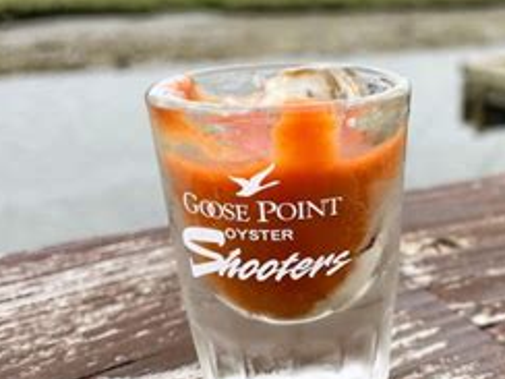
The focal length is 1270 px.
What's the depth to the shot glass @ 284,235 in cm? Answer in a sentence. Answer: It's 21.9cm away.
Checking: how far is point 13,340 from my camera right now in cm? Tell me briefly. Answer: Approximately 26.6cm.
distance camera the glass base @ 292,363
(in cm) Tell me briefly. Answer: 22.7cm or so.
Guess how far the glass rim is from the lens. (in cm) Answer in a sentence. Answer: The glass rim sits about 21.6cm away.
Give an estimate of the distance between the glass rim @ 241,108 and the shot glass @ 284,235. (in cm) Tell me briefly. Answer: Around 2.3cm, point to point.
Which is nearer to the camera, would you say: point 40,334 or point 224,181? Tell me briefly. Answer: point 224,181
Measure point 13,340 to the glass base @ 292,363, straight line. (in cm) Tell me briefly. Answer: Approximately 7.5cm.
